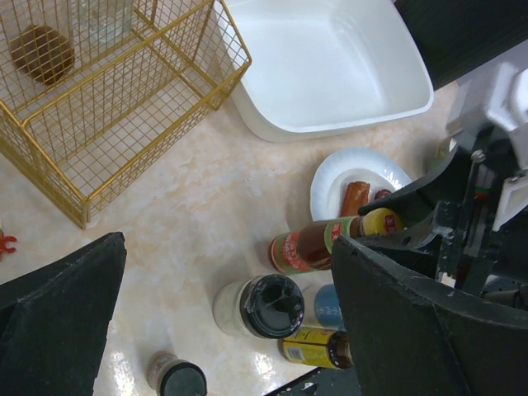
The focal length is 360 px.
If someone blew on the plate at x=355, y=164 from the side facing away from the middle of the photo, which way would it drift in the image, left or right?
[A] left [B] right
A
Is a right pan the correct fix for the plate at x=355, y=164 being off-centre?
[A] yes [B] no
A
